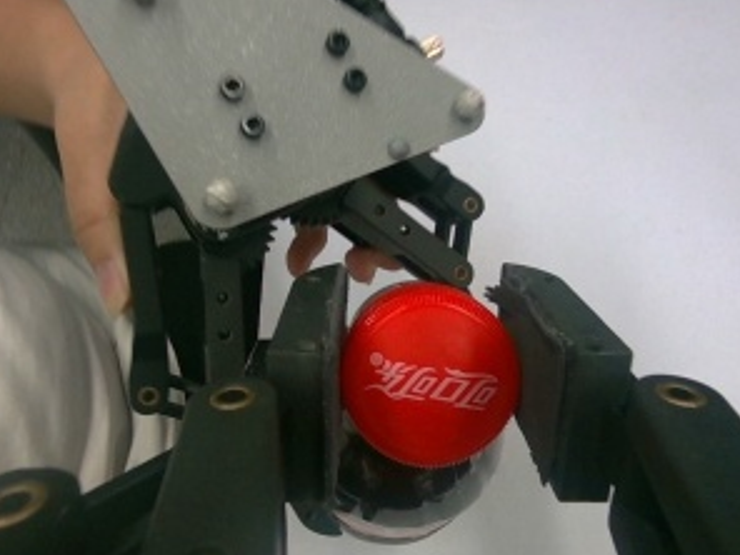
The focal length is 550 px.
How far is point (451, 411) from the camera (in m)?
0.088
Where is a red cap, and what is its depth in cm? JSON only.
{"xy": [428, 371], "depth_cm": 8.7}
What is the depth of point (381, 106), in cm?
10.3
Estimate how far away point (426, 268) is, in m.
0.172
